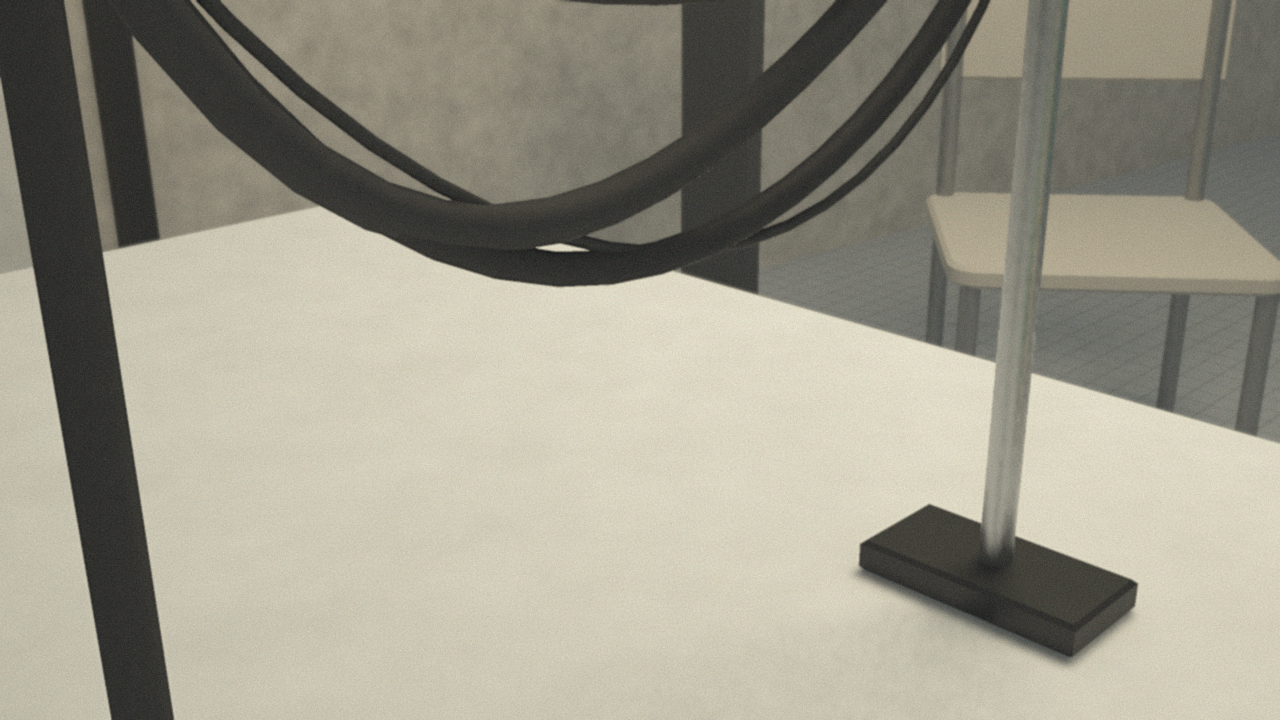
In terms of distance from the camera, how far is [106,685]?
29.6 centimetres

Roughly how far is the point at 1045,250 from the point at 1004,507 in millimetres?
1380

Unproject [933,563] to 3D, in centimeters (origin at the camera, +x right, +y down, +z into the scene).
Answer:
(12.5, 8.6, 58.3)

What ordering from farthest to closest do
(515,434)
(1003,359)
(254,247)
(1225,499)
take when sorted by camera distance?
(254,247), (515,434), (1225,499), (1003,359)

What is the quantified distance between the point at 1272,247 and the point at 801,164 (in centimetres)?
345.6

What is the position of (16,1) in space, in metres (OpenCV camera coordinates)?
(-0.110, -0.063, 0.243)

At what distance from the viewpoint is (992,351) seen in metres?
2.813

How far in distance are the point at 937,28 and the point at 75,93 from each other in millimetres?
288

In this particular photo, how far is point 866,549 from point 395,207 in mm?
349

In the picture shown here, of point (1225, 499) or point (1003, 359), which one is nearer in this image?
point (1003, 359)

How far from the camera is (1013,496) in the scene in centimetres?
56.8

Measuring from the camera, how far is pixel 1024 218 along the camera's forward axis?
1.726ft

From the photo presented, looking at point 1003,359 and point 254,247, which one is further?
point 254,247

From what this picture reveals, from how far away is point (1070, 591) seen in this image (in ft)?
1.838

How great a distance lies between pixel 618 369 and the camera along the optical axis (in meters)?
0.839

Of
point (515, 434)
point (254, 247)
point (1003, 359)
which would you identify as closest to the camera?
point (1003, 359)

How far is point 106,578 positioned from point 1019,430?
1.249 ft

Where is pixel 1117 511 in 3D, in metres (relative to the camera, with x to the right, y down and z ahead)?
(0.229, 0.073, 0.658)

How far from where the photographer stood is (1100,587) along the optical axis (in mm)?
563

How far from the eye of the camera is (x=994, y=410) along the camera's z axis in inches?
22.01

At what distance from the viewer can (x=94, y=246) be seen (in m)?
0.264

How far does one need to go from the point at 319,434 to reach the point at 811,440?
0.268 metres
